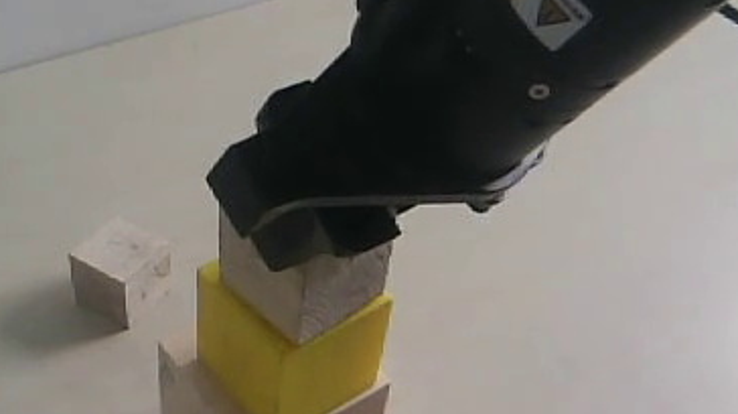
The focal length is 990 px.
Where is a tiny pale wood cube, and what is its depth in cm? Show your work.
Location: (120, 268)
Opposite edges: (95, 311), (139, 228)
Apparent size = sqrt((139 - 95)^2 + (311 - 228)^2) = 94 px
True size: about 5.3 cm
Distance = focal length * true size / apparent size = 990 * 5.3 / 94 = 55.8 cm
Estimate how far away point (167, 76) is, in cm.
73.2
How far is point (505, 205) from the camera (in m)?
0.683
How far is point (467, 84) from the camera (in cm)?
29.3
